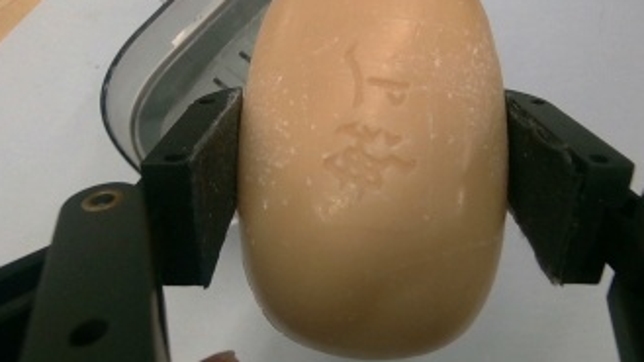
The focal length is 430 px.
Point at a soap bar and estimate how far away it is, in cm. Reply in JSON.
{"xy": [372, 143], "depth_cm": 8.2}
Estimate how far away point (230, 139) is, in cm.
9.3
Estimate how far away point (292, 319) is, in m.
0.09
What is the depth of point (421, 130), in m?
0.08
